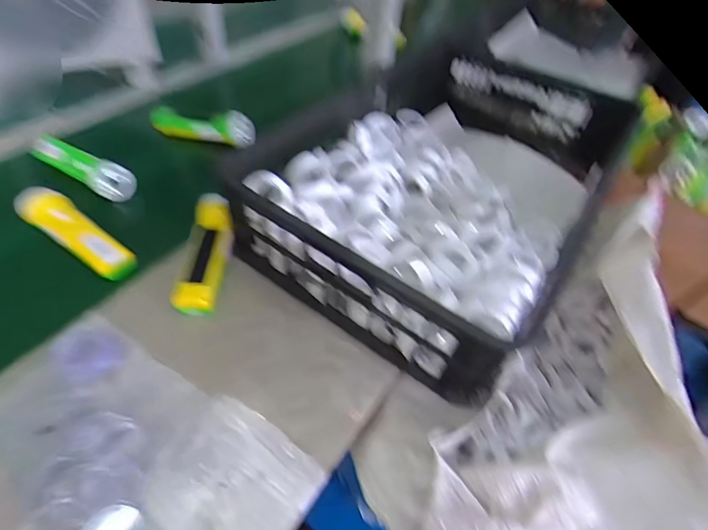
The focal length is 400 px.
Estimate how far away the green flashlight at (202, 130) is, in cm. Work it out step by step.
Endpoints: (151, 123), (255, 130)
Physical span ~ 18.9 cm
Apparent span = sqrt((255 - 151)**2 + (130 - 123)**2) = 104 px
Distance = focal length * physical span / apparent span = 400 * 18.9 / 104 = 72.7 cm
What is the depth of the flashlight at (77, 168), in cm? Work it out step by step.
Endpoints: (38, 140), (134, 194)
Physical span ~ 17.2 cm
Apparent span = sqrt((134 - 38)**2 + (194 - 140)**2) = 110 px
Distance = focal length * physical span / apparent span = 400 * 17.2 / 110 = 62.5 cm
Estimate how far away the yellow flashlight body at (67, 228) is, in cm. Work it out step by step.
Endpoints: (22, 191), (132, 271)
Physical span ~ 18.1 cm
Apparent span = sqrt((132 - 22)**2 + (271 - 191)**2) = 136 px
Distance = focal length * physical span / apparent span = 400 * 18.1 / 136 = 53.2 cm
